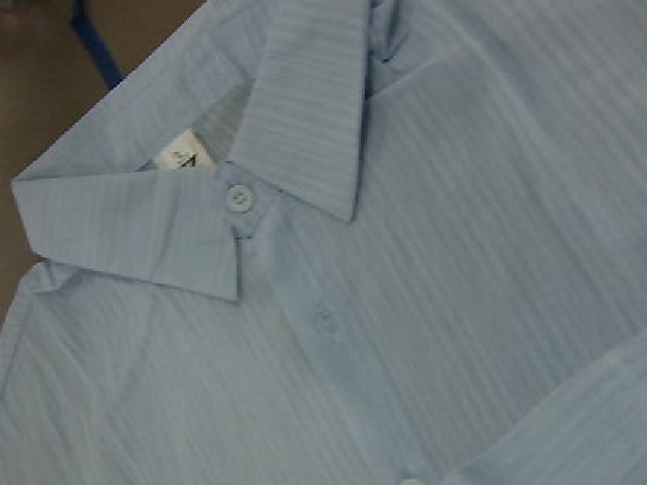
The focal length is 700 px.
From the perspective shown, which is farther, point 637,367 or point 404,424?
point 404,424

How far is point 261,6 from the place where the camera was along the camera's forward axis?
0.314 metres

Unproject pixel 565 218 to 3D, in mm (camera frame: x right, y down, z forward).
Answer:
(92, -9, 266)

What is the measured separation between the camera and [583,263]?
26.3 cm

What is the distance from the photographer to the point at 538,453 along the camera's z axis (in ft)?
0.708

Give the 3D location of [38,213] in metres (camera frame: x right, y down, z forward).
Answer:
(-0.145, -0.015, 0.364)

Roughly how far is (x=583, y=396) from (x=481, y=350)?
0.213 ft

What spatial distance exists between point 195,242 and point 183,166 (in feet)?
0.121

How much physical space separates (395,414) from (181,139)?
16.0cm

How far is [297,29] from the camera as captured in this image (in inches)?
12.08

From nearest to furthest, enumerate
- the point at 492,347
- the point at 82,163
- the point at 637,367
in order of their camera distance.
1. the point at 637,367
2. the point at 492,347
3. the point at 82,163

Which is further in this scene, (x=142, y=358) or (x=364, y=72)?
(x=142, y=358)

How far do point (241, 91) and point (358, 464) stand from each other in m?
0.173

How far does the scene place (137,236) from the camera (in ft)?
1.127

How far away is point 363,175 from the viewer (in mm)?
299

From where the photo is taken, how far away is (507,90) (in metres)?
0.273

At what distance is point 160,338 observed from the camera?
34.2cm

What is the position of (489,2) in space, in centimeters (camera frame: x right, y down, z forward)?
(6.4, -9.3, 27.5)

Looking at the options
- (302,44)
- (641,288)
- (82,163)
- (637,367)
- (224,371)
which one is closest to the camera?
(637,367)

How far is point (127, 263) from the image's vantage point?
345mm

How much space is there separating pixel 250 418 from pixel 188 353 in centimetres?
4.4

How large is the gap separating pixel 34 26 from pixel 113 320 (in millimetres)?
155

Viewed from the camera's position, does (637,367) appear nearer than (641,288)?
Yes
